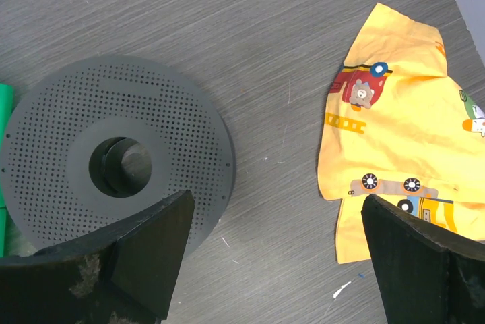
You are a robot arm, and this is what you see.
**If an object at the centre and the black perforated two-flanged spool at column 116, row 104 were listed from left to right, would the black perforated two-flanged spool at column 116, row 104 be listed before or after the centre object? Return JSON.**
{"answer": "before"}

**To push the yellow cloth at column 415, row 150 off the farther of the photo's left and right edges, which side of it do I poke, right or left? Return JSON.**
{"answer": "right"}

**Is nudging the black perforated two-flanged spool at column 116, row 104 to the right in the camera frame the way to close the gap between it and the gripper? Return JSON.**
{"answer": "yes"}

